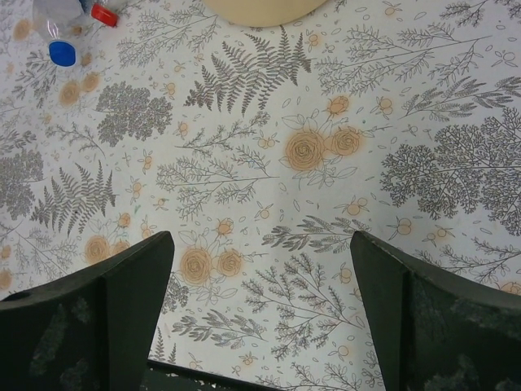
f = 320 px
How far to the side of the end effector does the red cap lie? It's 21.6 cm left.
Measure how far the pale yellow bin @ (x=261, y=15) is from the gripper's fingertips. 29.4 cm, roughly.
